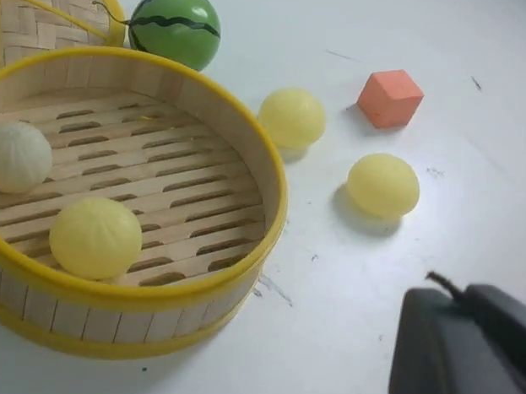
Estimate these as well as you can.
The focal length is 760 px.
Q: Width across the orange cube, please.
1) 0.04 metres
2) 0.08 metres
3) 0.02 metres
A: 1
